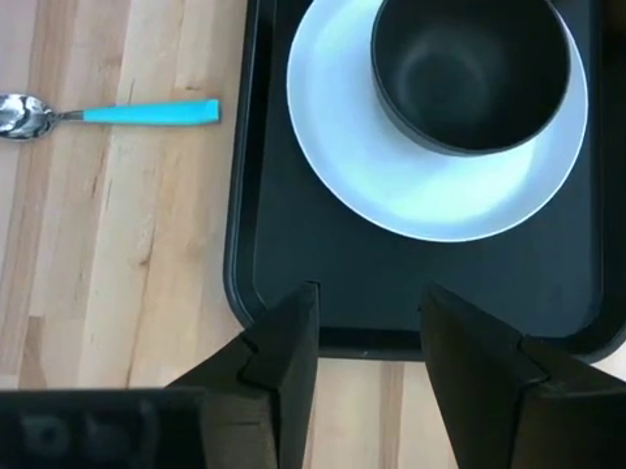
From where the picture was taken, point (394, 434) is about 35.1 centimetres away.
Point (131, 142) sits 36.9 centimetres from the camera.
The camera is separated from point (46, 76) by 37.2 centimetres.
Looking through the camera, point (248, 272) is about 35.5 centimetres away.
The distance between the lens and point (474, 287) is 36.2 centimetres.
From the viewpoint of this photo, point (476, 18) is 35.1 centimetres away.
